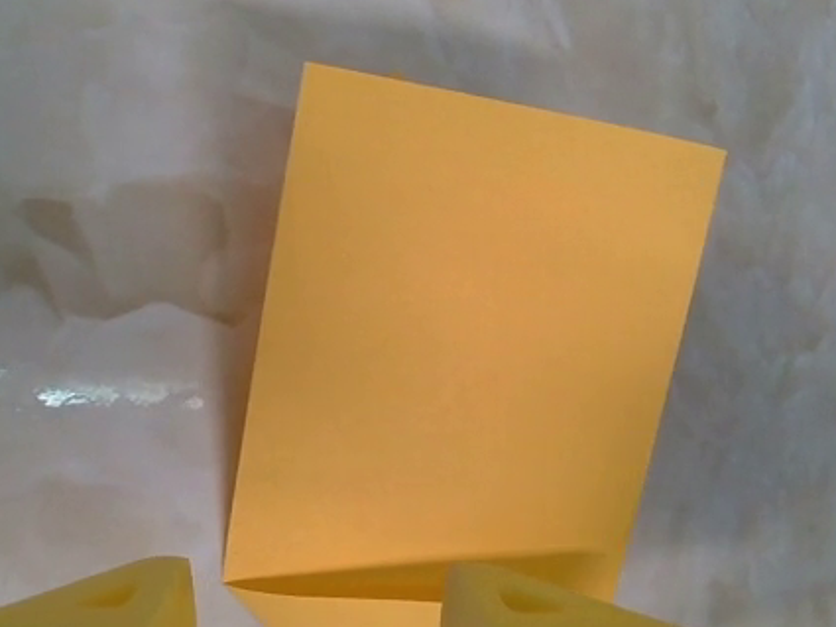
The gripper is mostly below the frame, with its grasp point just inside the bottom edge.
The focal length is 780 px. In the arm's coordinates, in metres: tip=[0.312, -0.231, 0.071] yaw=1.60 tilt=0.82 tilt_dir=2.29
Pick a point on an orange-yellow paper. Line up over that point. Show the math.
Orange-yellow paper: pixel (486, 264)
Spot straight below the gripper: (108, 510)
Gap right in the picture ~ 0.056 m
Gap up in the picture ~ 0.045 m
Picture right, in the arm's axes = (cos(yaw), sin(yaw)) = (cos(1.60), sin(1.60)) = (-0.029, 1.000)
Picture up, in the arm's axes = (-sin(yaw), cos(yaw)) = (-1.000, -0.029)
Move = gap right * picture right + gap up * picture up = 0.056 * (-0.029, 1.000) + 0.045 * (-1.000, -0.029) = (-0.047, 0.055) m
Goal = tip + move = (0.312, -0.231) + (-0.047, 0.055) = (0.265, -0.176) m
Distance to move = sqrt((-0.047)**2 + 0.055**2) = 0.072 m
Lined up already (within 0.02 m)? 0.072 >= 0.02, so no
